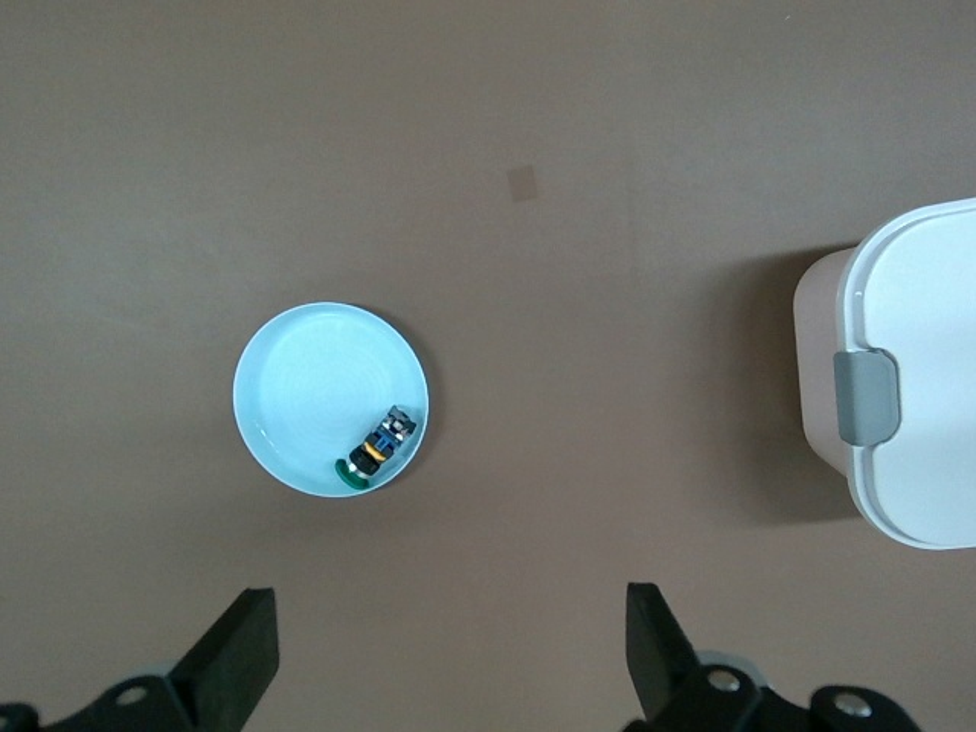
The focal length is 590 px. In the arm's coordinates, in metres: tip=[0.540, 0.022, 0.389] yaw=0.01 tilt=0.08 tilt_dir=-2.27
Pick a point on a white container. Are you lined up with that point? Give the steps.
White container: at (882, 308)
Spot straight below the gripper: (505, 375)
Gap right in the image: about 0.253 m
Gap up in the image: about 0.065 m
Image right, in the arm's axes = (cos(yaw), sin(yaw)) = (cos(0.01), sin(0.01)) = (1.000, 0.010)
Image up, in the arm's axes = (-sin(yaw), cos(yaw)) = (-0.010, 1.000)
Move = gap right * image right + gap up * image up = 0.253 * (1.000, 0.010) + 0.065 * (-0.010, 1.000) = (0.252, 0.068) m
Goal = tip + move = (0.540, 0.022) + (0.252, 0.068) = (0.792, 0.090) m
Distance to move = sqrt(0.252^2 + 0.068^2) = 0.261 m
Lined up (within 0.02 m)? 0.261 >= 0.02, so no
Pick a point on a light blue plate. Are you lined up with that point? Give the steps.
Light blue plate: at (327, 366)
Spot straight below the gripper: (505, 375)
Gap right in the image: about -0.169 m
Gap up in the image: about 0.010 m
Image right, in the arm's axes = (cos(yaw), sin(yaw)) = (cos(0.01), sin(0.01)) = (1.000, 0.010)
Image up, in the arm's axes = (-sin(yaw), cos(yaw)) = (-0.010, 1.000)
Move = gap right * image right + gap up * image up = -0.169 * (1.000, 0.010) + 0.010 * (-0.010, 1.000) = (-0.169, 0.008) m
Goal = tip + move = (0.540, 0.022) + (-0.169, 0.008) = (0.371, 0.030) m
Distance to move = sqrt((-0.169)^2 + 0.008^2) = 0.169 m
Lined up (within 0.02 m)? 0.169 >= 0.02, so no
